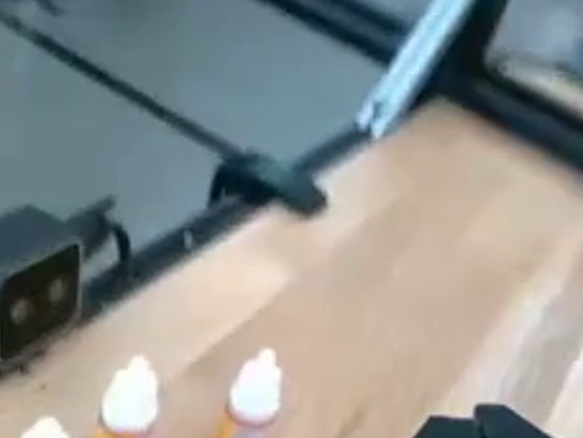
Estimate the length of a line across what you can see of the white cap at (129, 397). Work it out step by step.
True size ≈ 2.3 cm
Edges: (129, 362), (129, 431)
Size in the image = 431 - 362 = 69 px
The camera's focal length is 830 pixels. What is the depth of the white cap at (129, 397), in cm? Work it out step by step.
Depth = focal length · true size / size in the image = 830 · 2.3 / 69 = 27.7 cm
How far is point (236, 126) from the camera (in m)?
2.20
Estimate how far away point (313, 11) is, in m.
0.68
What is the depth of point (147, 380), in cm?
27.1
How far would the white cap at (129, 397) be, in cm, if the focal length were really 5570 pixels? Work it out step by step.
Depth = focal length · true size / size in the image = 5570 · 2.3 / 69 = 185.7 cm
